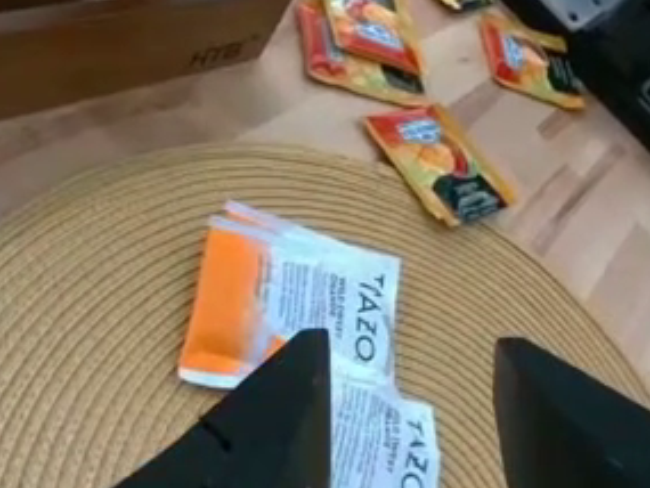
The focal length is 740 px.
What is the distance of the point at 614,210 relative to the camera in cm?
45.7

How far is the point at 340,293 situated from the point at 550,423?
21.8cm

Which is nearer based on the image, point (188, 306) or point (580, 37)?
point (188, 306)

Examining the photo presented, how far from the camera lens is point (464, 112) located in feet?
1.424

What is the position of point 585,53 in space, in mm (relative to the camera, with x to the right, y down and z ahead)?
(188, -137, 522)

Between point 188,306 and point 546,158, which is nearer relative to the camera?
point 188,306

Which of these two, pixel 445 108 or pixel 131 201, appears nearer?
pixel 131 201

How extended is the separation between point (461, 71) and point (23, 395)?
32.7 cm

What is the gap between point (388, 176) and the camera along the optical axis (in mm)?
371

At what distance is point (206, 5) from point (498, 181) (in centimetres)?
18.6

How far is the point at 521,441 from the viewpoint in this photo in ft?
0.305

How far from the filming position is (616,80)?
517 mm

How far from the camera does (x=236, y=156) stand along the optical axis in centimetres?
33.0

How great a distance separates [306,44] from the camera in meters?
0.392

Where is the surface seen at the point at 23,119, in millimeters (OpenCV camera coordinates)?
(-116, -48, 289)

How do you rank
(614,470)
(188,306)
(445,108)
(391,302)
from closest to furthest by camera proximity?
(614,470) → (188,306) → (391,302) → (445,108)

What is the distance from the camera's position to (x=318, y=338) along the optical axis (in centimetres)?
10.2

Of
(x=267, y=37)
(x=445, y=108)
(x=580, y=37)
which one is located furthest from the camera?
(x=580, y=37)

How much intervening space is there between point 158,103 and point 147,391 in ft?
0.440

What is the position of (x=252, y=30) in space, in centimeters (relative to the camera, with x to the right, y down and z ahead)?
(-3.4, -10.0, 34.6)

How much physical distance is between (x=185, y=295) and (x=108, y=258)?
31 millimetres

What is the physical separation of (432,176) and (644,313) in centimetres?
15.2

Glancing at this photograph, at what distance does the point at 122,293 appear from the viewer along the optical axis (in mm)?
268
